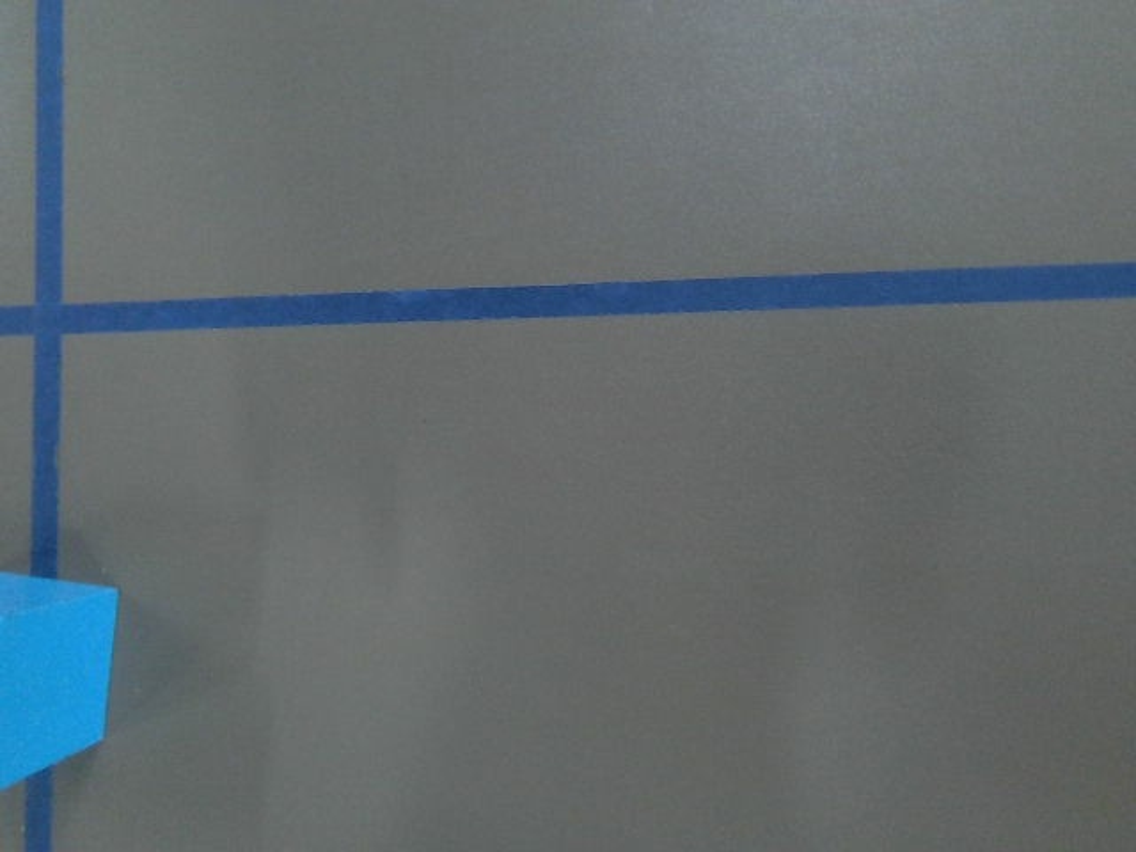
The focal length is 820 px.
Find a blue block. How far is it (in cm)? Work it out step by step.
Position in the image: (57, 625)
Endpoints: (58, 581), (58, 760)
Apparent size = 760 - 581 = 179 px
Actual size ≈ 5.4 cm
Depth = focal length × actual size / apparent size = 820 × 5.4 / 179 = 24.7 cm
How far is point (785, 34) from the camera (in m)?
0.244
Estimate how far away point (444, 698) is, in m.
0.252
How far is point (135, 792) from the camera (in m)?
0.265
